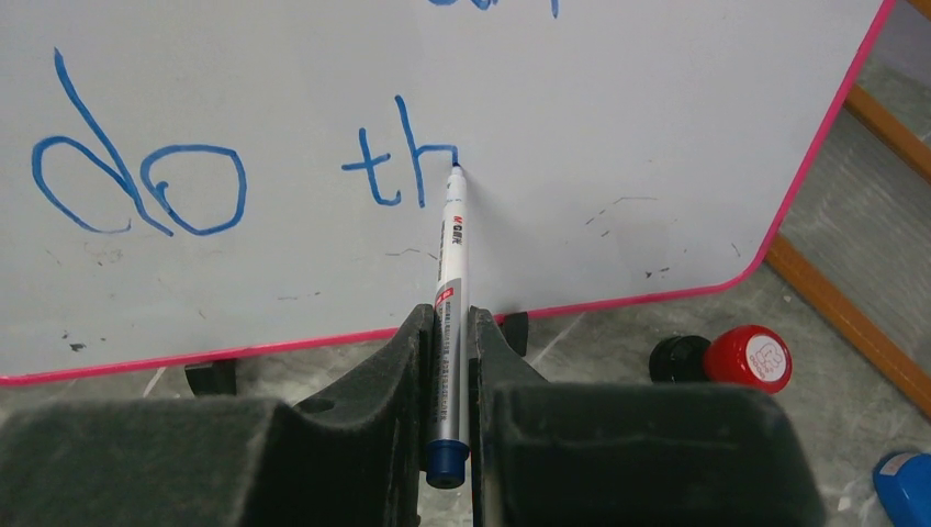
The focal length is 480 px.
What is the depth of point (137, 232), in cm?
19.1
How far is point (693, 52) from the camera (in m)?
0.197
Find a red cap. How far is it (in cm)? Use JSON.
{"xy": [748, 359], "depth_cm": 23.3}
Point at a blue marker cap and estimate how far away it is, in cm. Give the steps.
Pixel: (447, 452)
Edges: (446, 489), (448, 439)
Apparent size = √((448 - 446)² + (489 - 439)²) = 50 px
Real size ≈ 1.0 cm
Distance from the camera = focal length · real size / apparent size = 480 · 1.0 / 50 = 9.6 cm
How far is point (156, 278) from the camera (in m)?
0.205
